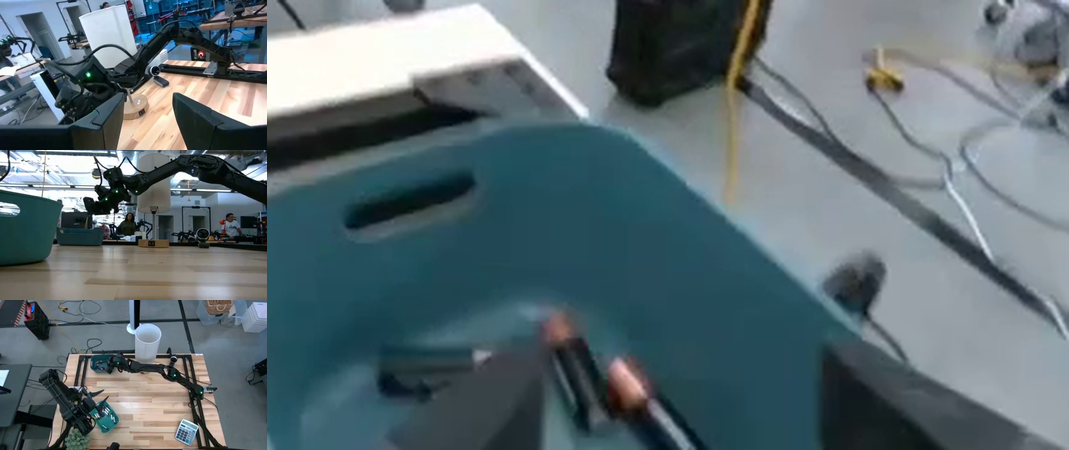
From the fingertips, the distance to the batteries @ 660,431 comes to 6.1in.
